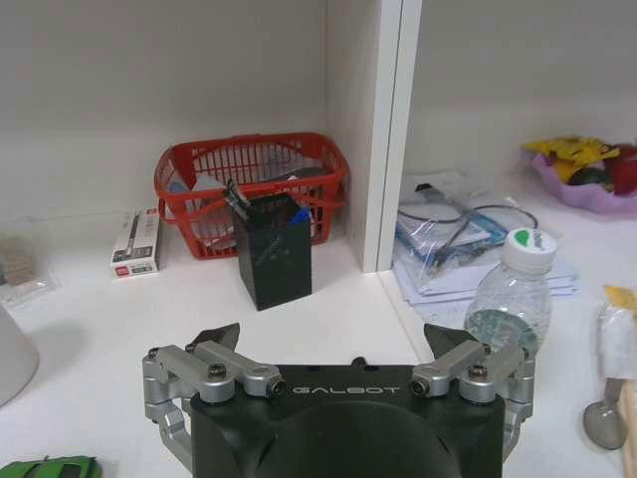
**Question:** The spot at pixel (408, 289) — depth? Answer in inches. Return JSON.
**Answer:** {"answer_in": 18.7}

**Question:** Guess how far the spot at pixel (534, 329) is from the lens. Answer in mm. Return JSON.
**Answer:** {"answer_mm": 284}

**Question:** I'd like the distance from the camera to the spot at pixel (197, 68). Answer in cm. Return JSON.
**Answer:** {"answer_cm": 55.4}

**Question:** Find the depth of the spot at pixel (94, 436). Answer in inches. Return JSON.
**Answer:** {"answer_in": 13.3}

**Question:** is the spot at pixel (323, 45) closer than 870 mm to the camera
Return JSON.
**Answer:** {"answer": true}

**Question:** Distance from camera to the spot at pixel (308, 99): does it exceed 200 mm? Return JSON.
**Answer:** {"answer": true}

